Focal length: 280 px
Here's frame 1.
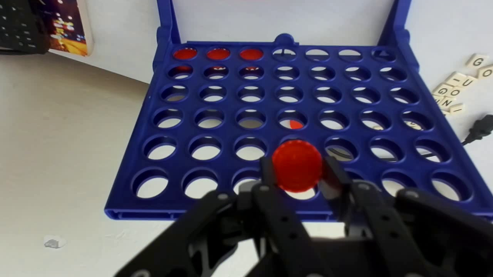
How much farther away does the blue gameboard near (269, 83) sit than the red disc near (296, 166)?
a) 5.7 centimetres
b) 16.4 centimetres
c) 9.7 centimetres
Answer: c) 9.7 centimetres
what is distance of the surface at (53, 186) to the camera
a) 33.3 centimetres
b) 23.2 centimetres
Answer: a) 33.3 centimetres
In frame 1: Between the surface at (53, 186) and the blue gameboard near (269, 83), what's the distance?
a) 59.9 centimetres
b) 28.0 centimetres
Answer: b) 28.0 centimetres
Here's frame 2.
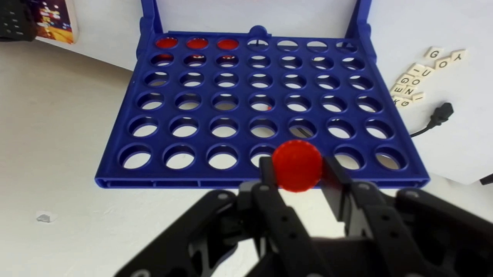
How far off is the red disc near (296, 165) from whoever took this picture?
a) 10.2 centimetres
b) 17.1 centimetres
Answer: b) 17.1 centimetres
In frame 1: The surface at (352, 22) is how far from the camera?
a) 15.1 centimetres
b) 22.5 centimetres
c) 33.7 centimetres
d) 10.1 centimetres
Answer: c) 33.7 centimetres
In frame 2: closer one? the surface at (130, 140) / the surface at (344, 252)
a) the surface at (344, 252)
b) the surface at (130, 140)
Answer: a) the surface at (344, 252)
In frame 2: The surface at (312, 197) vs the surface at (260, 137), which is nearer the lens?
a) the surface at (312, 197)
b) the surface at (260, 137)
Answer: b) the surface at (260, 137)
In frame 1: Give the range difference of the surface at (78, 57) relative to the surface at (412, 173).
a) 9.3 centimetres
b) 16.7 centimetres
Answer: b) 16.7 centimetres
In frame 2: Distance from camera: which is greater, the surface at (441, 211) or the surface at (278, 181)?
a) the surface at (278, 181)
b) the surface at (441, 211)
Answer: a) the surface at (278, 181)
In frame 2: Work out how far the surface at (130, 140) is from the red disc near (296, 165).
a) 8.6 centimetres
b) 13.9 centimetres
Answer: b) 13.9 centimetres
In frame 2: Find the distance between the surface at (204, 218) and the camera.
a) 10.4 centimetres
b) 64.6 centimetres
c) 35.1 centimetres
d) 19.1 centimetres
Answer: a) 10.4 centimetres
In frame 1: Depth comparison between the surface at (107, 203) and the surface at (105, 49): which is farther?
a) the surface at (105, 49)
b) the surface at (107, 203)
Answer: a) the surface at (105, 49)
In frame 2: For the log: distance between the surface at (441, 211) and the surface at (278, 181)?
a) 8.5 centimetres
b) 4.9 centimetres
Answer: a) 8.5 centimetres
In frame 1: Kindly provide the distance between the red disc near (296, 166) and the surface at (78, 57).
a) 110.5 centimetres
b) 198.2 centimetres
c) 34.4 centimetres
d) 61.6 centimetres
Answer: c) 34.4 centimetres
